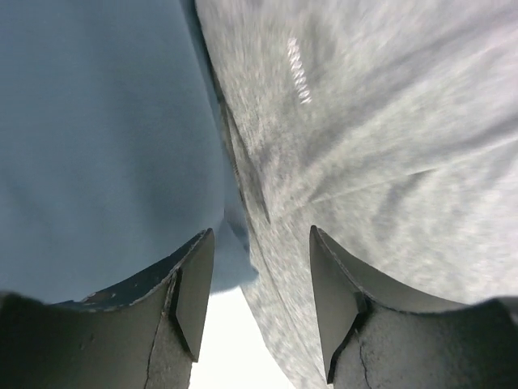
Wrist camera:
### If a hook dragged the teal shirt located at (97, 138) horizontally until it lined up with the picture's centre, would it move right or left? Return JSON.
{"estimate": "right"}

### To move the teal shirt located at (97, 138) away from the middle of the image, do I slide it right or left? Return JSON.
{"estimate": "left"}

